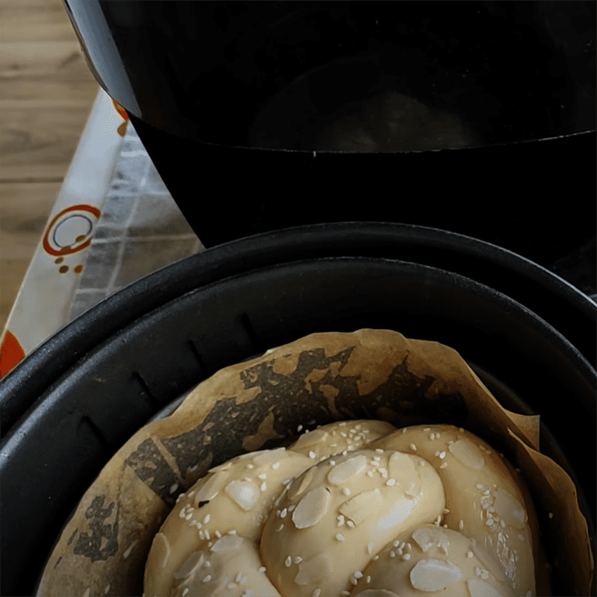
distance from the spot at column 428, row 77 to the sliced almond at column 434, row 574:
17.7 centimeters
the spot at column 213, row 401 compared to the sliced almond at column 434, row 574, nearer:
the sliced almond at column 434, row 574
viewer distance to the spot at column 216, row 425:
42.7 centimeters
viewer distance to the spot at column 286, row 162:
44.7 centimeters
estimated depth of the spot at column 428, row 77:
39.8 centimeters
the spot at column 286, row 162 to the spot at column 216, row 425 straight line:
11.2 centimeters
